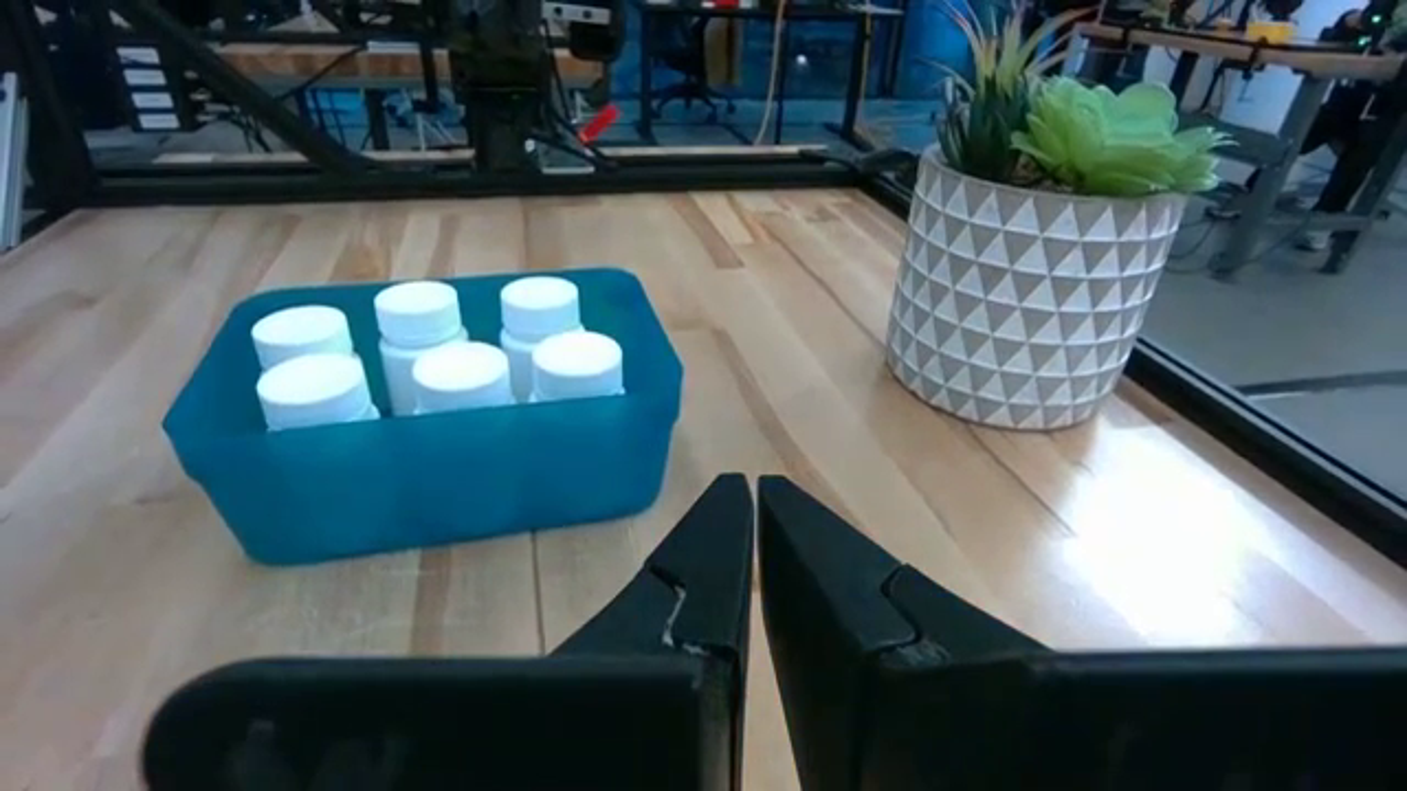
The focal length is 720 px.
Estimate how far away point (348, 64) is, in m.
1.463
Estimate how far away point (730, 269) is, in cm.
56.0
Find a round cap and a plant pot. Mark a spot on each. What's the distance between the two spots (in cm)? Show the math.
Round cap: pixel (418, 306), depth ≈ 32.0 cm
Plant pot: pixel (1034, 264), depth ≈ 33.6 cm
Difference in the image plane ≈ 28.3 cm
Depth difference = 33.6 - 32.0 = 1.6 cm
Straight-line distance = √(difference in the image plane² + depth difference²) = √(28.3² + 1.6²) = 28.3 cm
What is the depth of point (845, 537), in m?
0.082
